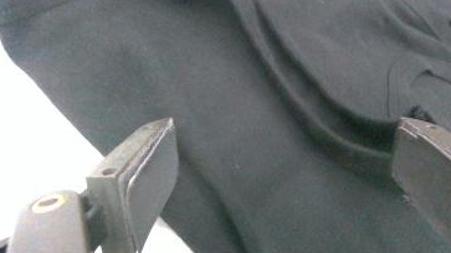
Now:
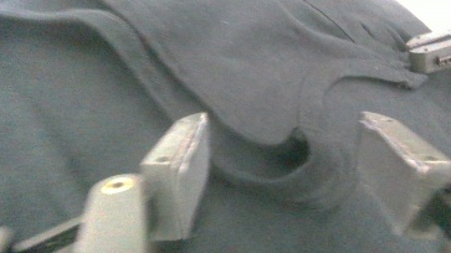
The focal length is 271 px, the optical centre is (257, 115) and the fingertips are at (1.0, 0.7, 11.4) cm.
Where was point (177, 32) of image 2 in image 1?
[283, 4]
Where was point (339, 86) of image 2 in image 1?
[423, 80]
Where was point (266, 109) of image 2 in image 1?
[359, 92]
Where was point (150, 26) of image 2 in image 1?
out of view
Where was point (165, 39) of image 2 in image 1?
[275, 8]
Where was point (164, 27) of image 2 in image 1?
out of view
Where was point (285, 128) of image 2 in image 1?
[376, 112]
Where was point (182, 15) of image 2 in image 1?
out of view
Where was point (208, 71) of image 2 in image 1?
[306, 46]
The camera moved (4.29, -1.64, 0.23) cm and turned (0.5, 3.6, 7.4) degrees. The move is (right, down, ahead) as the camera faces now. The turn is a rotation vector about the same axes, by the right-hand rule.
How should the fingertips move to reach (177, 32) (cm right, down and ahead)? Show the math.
Match in image 1: (283, 4)
Lens distortion: small
With the camera's turn undone = (283, 4) rotated by (-0.5, -3.6, -7.4) degrees = (252, 6)
Shift in x = 252 - 177 = 75 px
Pixels from centre = 252 - 257 = -5 px
Depth = (focal length * move right - pixels from centre * move ahead) / shift = (271 * 4.29 - (-5) * 0.23) / 75 = (1162.59 - (-1.15)) / 75 = 1163.74 / 75 = 15.5 cm
Right of the camera = (x - centre x) * depth / focal length = (177 - 257) * 15.5 / 271 = -4.6 cm
Down from the camera = (y - centre y) * depth / focal length = (32 - 115) * 15.5 / 271 = -4.7 cm
From the fingertips = (right, down, depth) - fingertips = (-4.6, -4.7, 15.5) - (1.0, 0.7, 11.4) = (-5.6, -5.4, 4.1) cm
Between the fingers? no
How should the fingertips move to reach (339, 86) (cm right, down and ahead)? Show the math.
Match in image 1: (423, 80)
Lens distortion: small
With the camera's turn undone = (423, 80) rotated by (-0.5, -3.6, -7.4) degrees = (395, 64)
Shift in x = 395 - 339 = 56 px
Pixels from centre = 395 - 257 = 138 px
Depth = (focal length * move right - pixels from centre * move ahead) / shift = (271 * 4.29 - 138 * 0.23) / 56 = (1162.59 - 31.74) / 56 = 1130.85 / 56 = 20.2 cm
Right of the camera = (x - centre x) * depth / focal length = (339 - 257) * 20.2 / 271 = 6.1 cm
Down from the camera = (y - centre y) * depth / focal length = (86 - 115) * 20.2 / 271 = -2.2 cm
From the fingertips = (right, down, depth) - fingertips = (6.1, -2.2, 20.2) - (1.0, 0.7, 11.4) = (5.1, -2.9, 8.8) cm
Between the fingers? no
